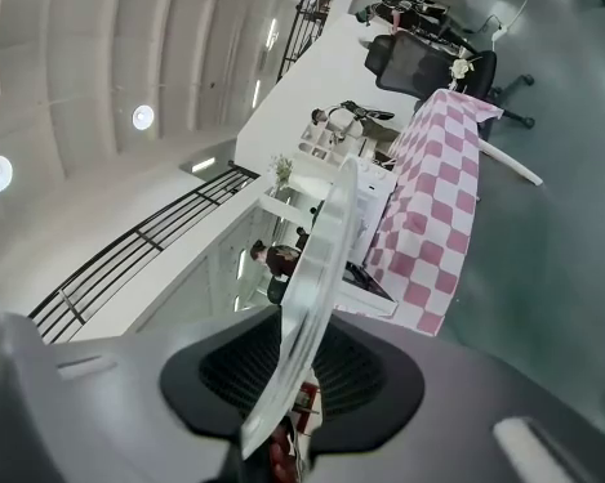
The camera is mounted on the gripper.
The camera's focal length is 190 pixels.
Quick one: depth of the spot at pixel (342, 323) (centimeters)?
approx. 8.7 centimeters
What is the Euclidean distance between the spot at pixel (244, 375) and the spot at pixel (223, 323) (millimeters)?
approx. 26 millimeters
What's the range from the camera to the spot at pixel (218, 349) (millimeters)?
approx. 65 millimeters
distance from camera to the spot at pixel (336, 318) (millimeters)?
approx. 92 millimeters
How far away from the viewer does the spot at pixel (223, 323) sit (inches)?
approx. 3.2 inches
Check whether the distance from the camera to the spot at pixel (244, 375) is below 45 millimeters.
no
